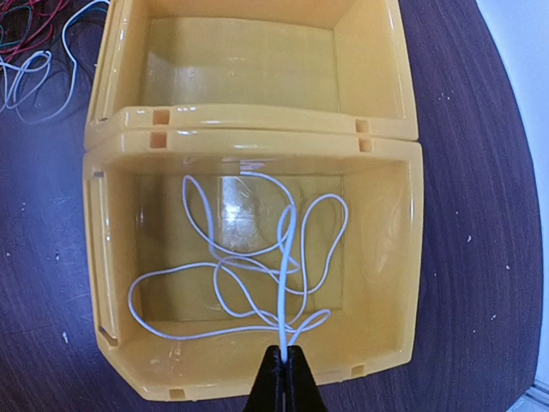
**Question:** Checking: how far is the surface at (191, 373) from my camera right now?
**Answer:** From the viewpoint of this photo, the surface at (191, 373) is 0.117 metres away.

**Question:** What's the camera's distance to the surface at (449, 105)?
**Answer:** Measured from the camera, the surface at (449, 105) is 0.234 metres away.

**Question:** Looking at this photo, what's the depth of the surface at (274, 30)?
**Answer:** From where the picture was taken, the surface at (274, 30) is about 0.194 metres away.

